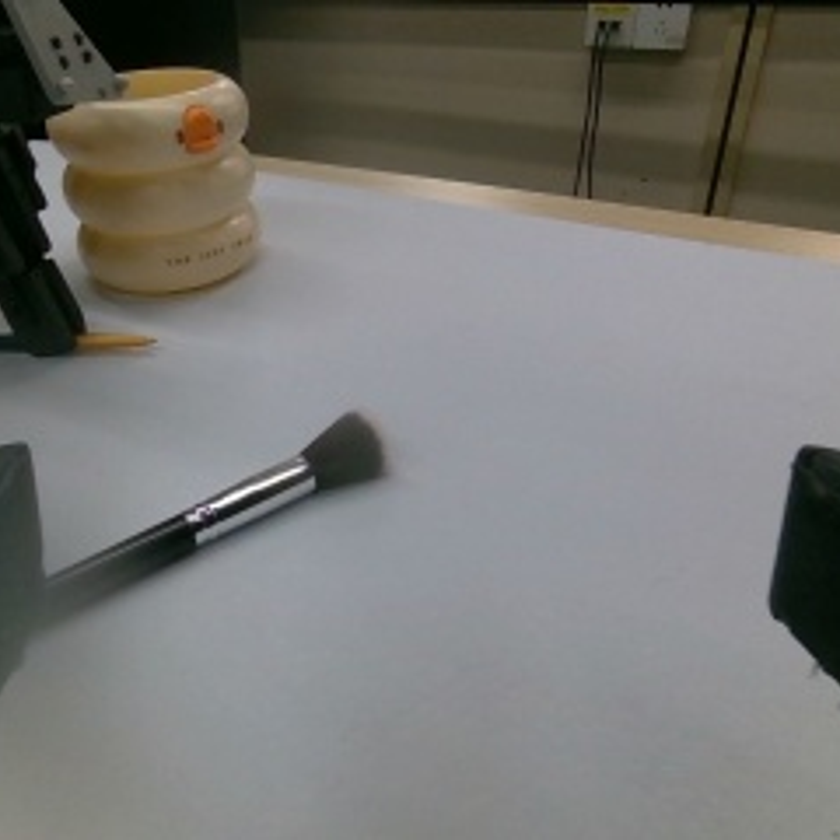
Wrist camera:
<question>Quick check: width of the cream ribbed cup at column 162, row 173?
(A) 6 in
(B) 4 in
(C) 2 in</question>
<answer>(B)</answer>
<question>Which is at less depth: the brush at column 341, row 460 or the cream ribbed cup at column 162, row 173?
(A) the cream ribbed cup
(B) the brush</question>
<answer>(B)</answer>
